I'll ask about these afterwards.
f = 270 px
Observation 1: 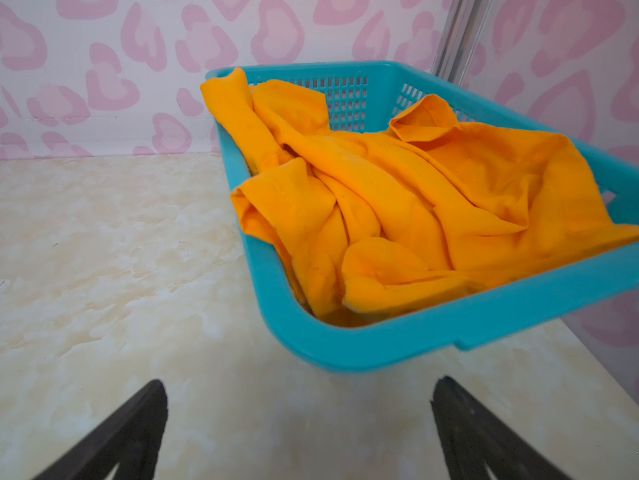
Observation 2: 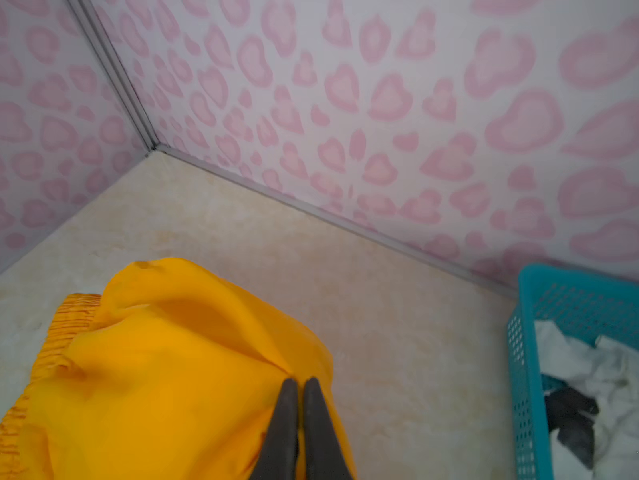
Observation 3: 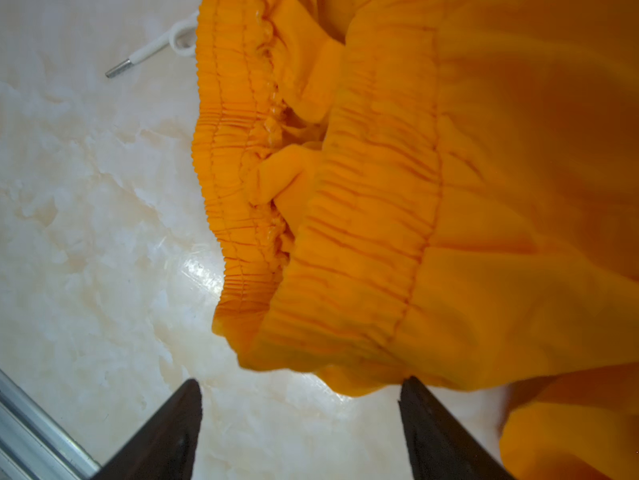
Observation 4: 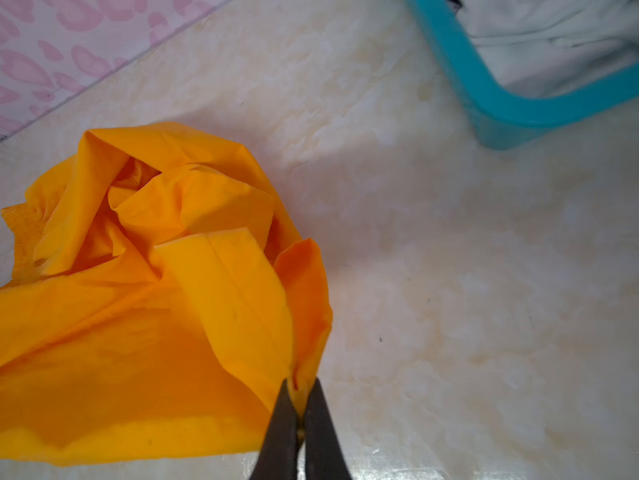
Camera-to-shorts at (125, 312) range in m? ~0.237 m
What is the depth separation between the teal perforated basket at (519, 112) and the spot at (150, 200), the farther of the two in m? ~0.099 m
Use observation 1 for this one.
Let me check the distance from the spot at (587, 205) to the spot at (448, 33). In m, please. ~0.294 m
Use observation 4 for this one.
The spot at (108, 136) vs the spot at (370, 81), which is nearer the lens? the spot at (108, 136)
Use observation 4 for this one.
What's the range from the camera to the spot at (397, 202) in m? ~0.247 m
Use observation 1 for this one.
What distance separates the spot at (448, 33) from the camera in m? ~0.373 m
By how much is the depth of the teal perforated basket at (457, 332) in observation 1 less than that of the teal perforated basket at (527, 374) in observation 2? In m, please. 0.216 m
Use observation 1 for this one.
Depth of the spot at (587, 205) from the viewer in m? ~0.199 m
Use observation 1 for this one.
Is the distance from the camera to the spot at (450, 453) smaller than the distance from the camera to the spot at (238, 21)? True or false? true
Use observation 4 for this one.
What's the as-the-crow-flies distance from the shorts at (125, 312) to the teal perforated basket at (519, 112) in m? ~0.317 m
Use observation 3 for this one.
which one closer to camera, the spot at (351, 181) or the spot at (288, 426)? the spot at (351, 181)
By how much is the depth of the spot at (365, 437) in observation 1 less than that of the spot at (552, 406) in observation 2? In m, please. 0.197 m
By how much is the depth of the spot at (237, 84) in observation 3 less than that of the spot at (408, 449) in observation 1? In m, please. 0.029 m
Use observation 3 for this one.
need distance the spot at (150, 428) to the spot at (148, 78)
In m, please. ~0.179 m
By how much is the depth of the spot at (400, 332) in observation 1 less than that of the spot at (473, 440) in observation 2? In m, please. 0.267 m
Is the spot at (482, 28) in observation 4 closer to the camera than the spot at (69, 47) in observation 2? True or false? true
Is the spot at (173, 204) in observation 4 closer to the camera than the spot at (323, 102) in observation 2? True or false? true
